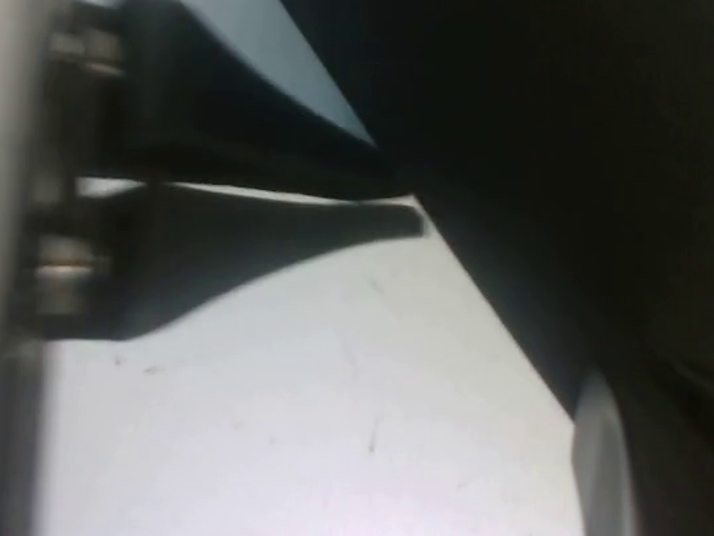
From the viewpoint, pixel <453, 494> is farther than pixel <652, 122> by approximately 42 mm.
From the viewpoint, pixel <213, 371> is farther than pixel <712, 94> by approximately 63 mm.
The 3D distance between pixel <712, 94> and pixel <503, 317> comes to 64 mm.
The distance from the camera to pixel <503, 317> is 189 mm.
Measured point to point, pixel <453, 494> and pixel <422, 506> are 10 mm apart.
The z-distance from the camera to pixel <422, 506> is 213 mm.
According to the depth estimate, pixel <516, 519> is 205 mm from the camera.
